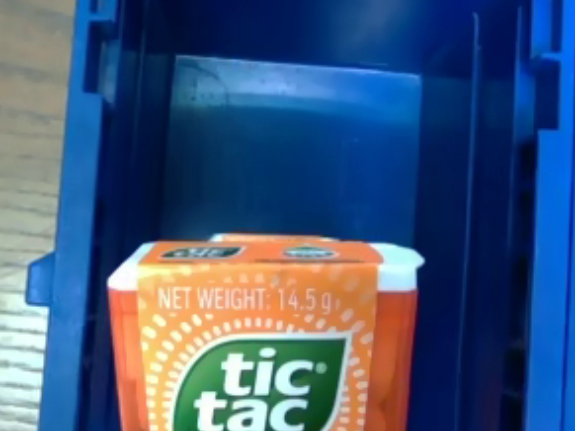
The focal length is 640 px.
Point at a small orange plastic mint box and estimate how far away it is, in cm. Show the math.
Pixel: (261, 321)
Endpoints: (121, 415), (406, 415)
Apparent size = 406 − 121 = 285 px
Actual size ≈ 3.4 cm
Distance from the camera = focal length × actual size ÷ apparent size = 640 × 3.4 ÷ 285 = 7.6 cm
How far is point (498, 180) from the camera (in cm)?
14.5
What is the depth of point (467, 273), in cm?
15.9
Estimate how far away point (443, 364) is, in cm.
16.8
